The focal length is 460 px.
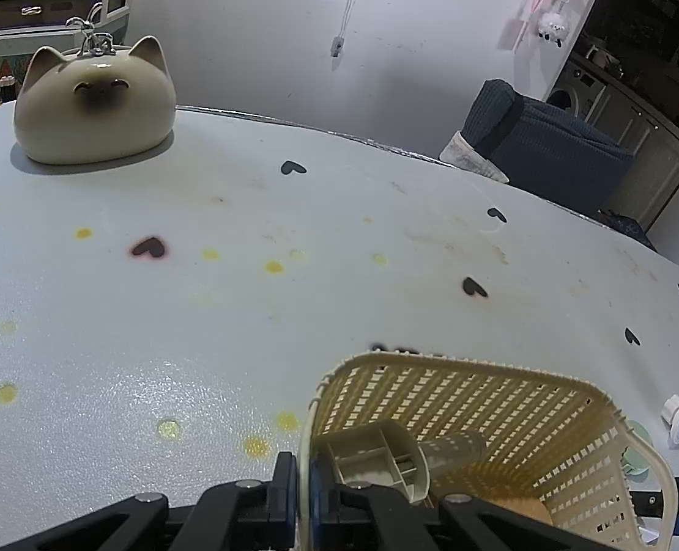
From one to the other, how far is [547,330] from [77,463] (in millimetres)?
413

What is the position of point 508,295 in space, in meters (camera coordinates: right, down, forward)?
(0.168, 0.015, 0.435)

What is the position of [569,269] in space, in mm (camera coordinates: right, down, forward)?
(287, -18, 521)

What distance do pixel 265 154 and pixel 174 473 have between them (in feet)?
1.210

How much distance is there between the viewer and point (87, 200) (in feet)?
1.199

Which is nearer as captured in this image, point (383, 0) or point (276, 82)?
point (383, 0)

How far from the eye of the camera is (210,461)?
233 mm

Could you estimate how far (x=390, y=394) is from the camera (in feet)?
0.673

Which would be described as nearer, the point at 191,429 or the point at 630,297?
the point at 191,429

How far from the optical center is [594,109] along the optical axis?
7.735 ft

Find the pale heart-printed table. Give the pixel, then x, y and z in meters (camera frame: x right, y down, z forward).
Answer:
(123,310), at (-0.150, 0.020, 0.292)

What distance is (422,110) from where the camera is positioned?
3.955ft

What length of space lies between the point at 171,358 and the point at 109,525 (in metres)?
0.211

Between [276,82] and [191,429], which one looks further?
[276,82]

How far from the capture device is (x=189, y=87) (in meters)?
1.132

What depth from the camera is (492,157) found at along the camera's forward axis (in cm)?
82.0

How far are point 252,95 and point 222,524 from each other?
123.4 cm

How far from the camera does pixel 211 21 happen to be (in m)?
1.017
